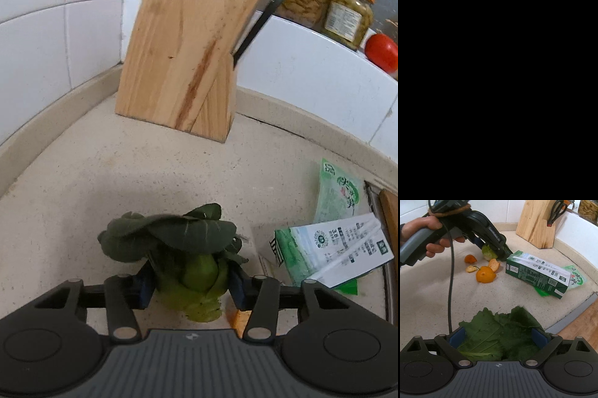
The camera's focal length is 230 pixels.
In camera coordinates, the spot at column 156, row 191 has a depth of 8.6 in.
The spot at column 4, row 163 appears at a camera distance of 6.9 in.
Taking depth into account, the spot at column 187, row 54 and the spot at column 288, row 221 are 8.1 in apart.
